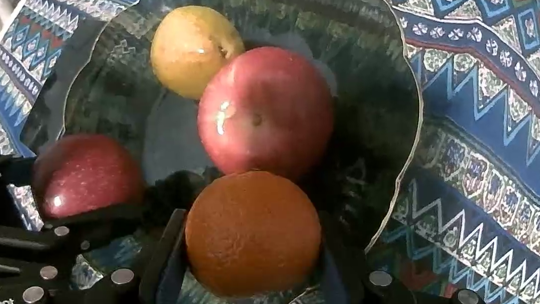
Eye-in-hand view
the smaller orange fruit at column 252, row 228_width (m) ... 0.04
viewer distance to the red apple at column 266, row 110 (m) ... 0.14
closer to camera (the smaller orange fruit at column 252, row 228 vs the yellow fruit at column 194, row 40) ... smaller orange fruit
3D dist the smaller orange fruit at column 252, row 228 to the yellow fruit at column 194, row 40 (m) ... 0.12
